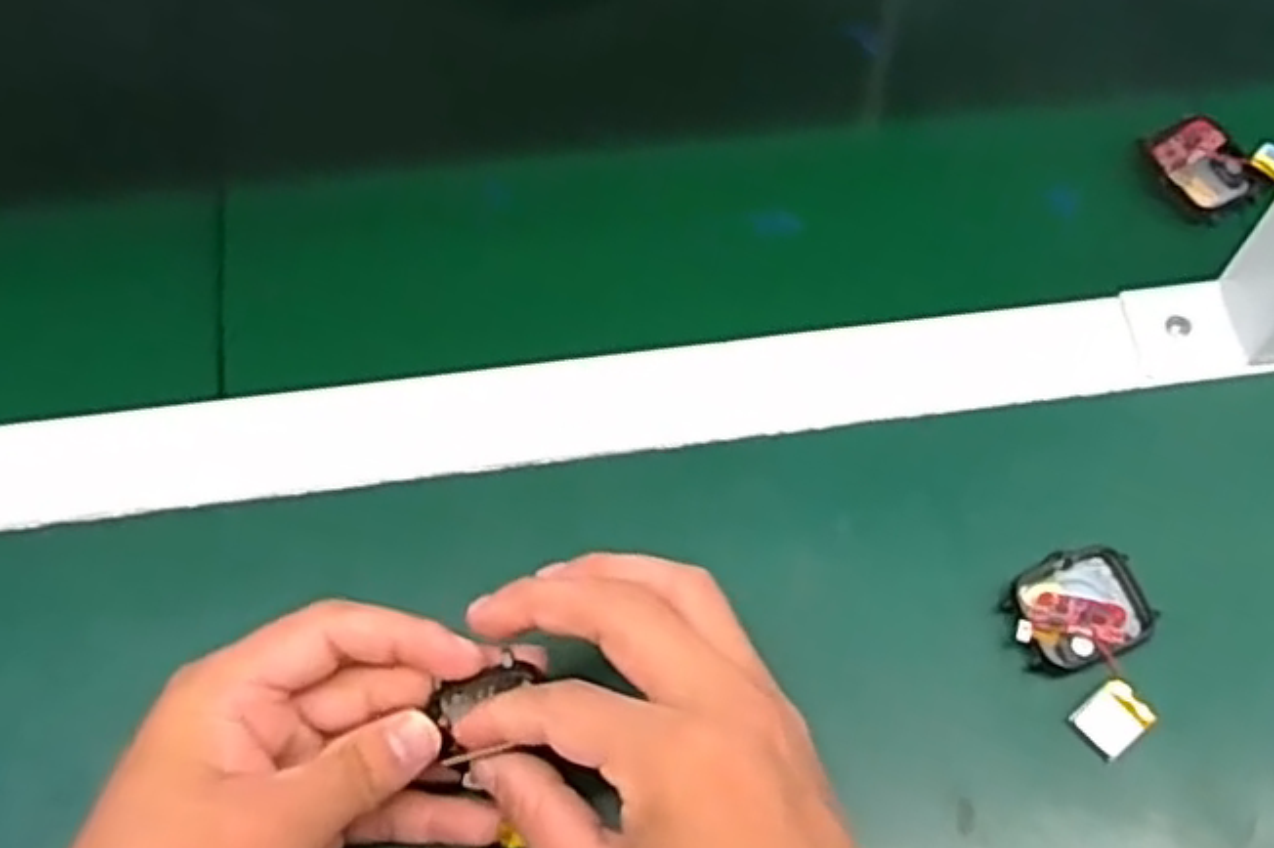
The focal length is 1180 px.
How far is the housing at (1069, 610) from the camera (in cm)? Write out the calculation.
Edges: (1015, 645), (1136, 578)
Physical span ≈ 4.8 cm
Span in pixels = √((1136 - 1015)² + (645 - 578)²) = 138 px
Distance = focal length · physical span / span in pixels = 1180 · 4.8 / 138 = 41.0 cm
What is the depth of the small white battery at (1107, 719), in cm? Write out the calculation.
Edges: (1081, 737), (1133, 689)
Physical span ≈ 2.4 cm
Span in pixels = √((1133 - 1081)² + (737 - 689)²) = 71 px
Distance = focal length · physical span / span in pixels = 1180 · 2.4 / 71 = 39.9 cm
